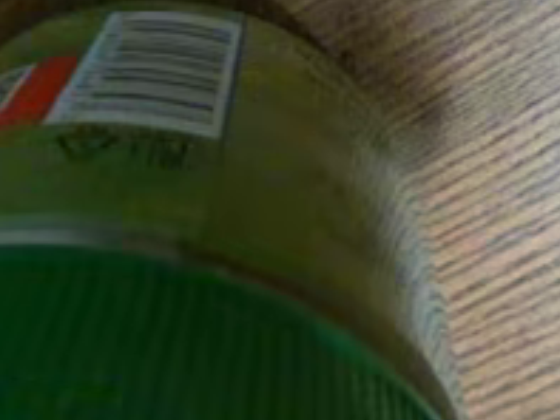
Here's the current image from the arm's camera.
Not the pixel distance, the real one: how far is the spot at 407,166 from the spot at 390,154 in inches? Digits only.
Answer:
0.4
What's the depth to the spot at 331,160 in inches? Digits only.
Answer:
3.6
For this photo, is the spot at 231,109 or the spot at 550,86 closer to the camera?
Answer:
spot at 231,109
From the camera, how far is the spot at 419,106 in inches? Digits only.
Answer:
4.9
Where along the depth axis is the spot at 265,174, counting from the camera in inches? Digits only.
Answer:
3.2
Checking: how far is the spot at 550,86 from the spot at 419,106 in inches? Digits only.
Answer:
0.7
